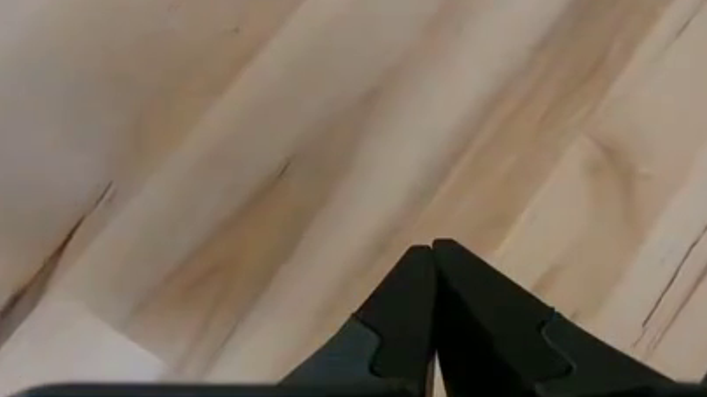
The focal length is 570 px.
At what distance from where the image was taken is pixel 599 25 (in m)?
0.177

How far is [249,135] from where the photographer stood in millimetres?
149

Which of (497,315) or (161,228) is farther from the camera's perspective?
(161,228)

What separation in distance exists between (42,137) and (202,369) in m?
0.069

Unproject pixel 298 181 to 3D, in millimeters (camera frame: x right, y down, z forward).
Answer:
(-15, -5, 154)

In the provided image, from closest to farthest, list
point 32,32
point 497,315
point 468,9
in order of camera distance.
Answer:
point 497,315 → point 32,32 → point 468,9

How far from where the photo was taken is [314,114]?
0.502ft

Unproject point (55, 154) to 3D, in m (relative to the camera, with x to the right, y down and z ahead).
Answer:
(-0.070, -0.010, 0.137)

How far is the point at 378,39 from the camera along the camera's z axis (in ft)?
0.513

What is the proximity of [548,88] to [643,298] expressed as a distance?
0.080m

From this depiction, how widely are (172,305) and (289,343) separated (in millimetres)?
32

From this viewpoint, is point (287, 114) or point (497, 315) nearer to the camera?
point (497, 315)

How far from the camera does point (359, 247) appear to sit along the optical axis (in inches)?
6.30

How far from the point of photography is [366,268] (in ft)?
0.528

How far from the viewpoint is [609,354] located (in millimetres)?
63

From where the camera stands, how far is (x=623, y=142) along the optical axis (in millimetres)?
183

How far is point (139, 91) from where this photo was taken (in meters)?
0.141

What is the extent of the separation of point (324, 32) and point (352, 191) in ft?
0.145

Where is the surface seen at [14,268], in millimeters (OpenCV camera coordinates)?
(-78, 16, 137)

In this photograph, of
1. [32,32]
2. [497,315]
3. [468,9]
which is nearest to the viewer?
[497,315]

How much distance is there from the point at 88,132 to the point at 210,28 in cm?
3.9

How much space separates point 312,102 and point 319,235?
36 mm

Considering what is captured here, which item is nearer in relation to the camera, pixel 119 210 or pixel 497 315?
pixel 497 315
